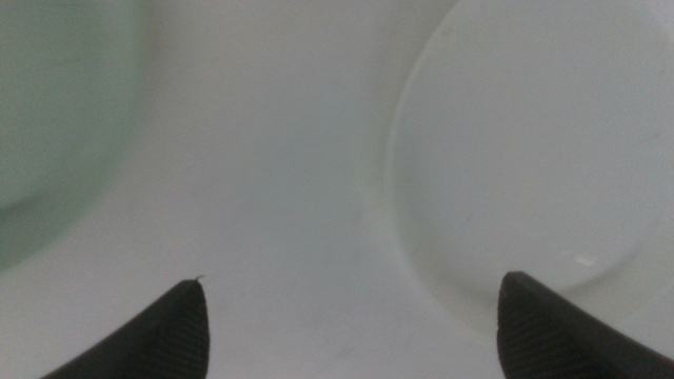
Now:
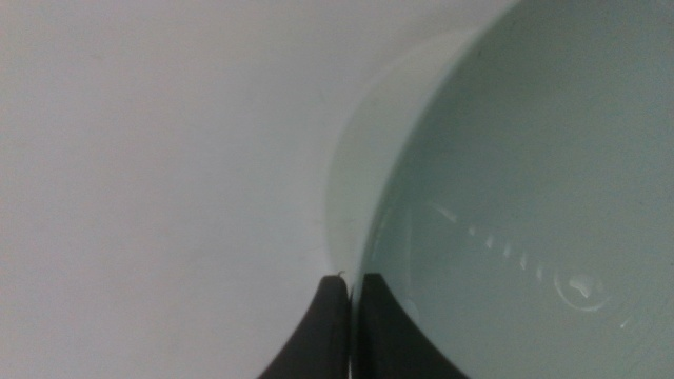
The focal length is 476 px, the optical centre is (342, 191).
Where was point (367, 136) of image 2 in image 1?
[443, 70]
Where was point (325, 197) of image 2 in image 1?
[389, 144]
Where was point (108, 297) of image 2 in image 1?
[138, 260]
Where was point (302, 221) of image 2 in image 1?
[361, 172]
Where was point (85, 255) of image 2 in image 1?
[107, 212]
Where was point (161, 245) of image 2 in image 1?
[198, 200]
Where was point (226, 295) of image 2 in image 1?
[273, 255]
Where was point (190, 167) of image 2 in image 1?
[230, 107]
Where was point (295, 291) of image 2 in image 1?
[349, 250]
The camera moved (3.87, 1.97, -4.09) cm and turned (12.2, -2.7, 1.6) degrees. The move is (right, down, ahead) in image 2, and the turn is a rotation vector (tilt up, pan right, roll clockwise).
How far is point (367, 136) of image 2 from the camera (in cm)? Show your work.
Match in image 1: (443, 70)
Lens distortion: small
With the camera's turn undone = (443, 70) rotated by (-12.2, 2.7, -1.6) degrees = (461, 170)
Shift in x = 461 - 367 = 94 px
Pixels from centre = 461 - 342 = 119 px
Depth = (focal length * move right - pixels from centre * move ahead) / shift = (476 * 3.87 - 119 * (-4.09)) / 94 = (1842.12 - (-486.71)) / 94 = 2328.83 / 94 = 24.8 cm
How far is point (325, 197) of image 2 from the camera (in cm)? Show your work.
Match in image 1: (389, 144)
Lens distortion: small
With the camera's turn undone = (389, 144) rotated by (-12.2, 2.7, -1.6) degrees = (412, 244)
Shift in x = 412 - 325 = 87 px
Pixels from centre = 412 - 342 = 70 px
Depth = (focal length * move right - pixels from centre * move ahead) / shift = (476 * 3.87 - 70 * (-4.09)) / 87 = (1842.12 - (-286.3)) / 87 = 2128.42 / 87 = 24.5 cm
